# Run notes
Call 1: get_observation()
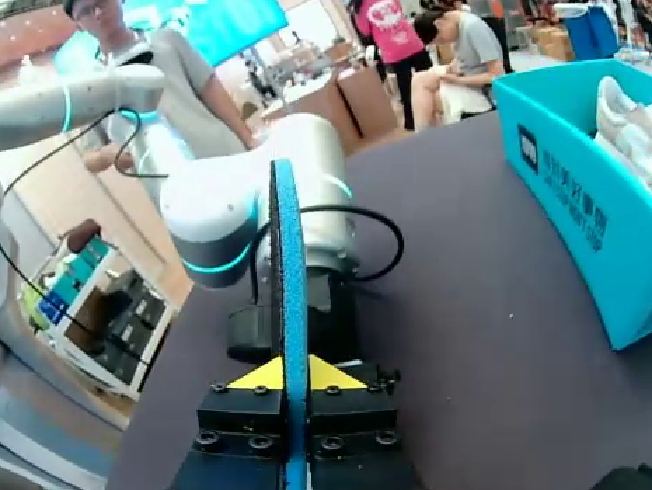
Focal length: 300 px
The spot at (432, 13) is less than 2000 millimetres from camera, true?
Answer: Yes.
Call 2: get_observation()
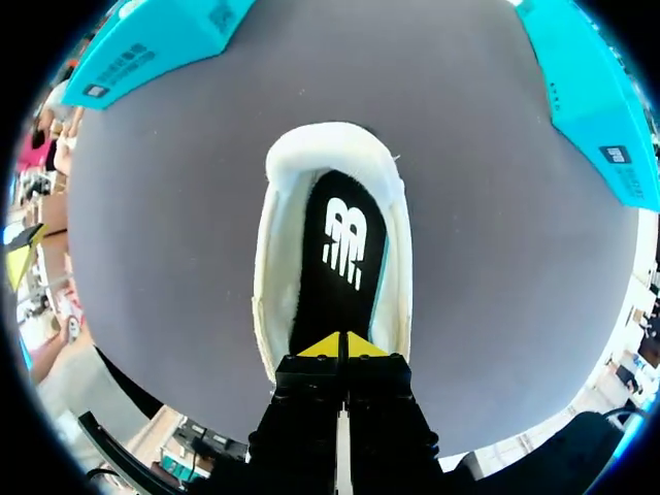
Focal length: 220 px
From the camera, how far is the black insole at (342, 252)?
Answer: 145 millimetres.
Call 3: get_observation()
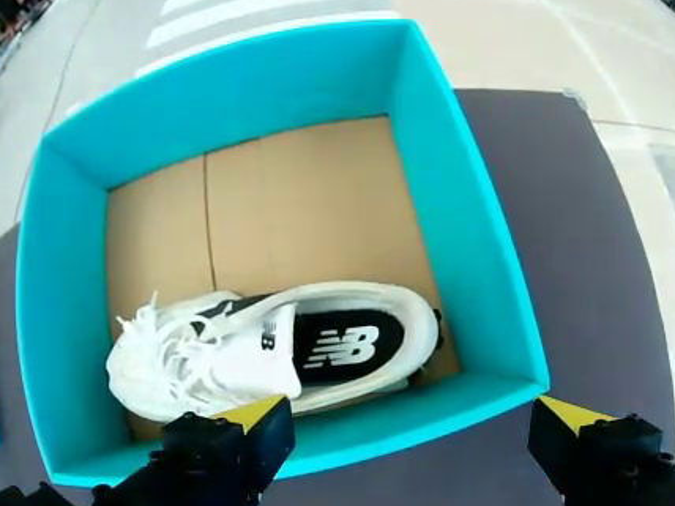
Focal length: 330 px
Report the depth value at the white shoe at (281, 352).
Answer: 183 millimetres.
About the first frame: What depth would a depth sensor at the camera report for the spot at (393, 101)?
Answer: 3105 millimetres.
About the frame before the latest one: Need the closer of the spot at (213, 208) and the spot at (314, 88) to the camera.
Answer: The spot at (314, 88).
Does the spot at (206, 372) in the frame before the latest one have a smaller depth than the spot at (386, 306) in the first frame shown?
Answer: Yes.
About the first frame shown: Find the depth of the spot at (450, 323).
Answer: 280 millimetres.
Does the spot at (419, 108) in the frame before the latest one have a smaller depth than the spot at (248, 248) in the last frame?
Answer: Yes.
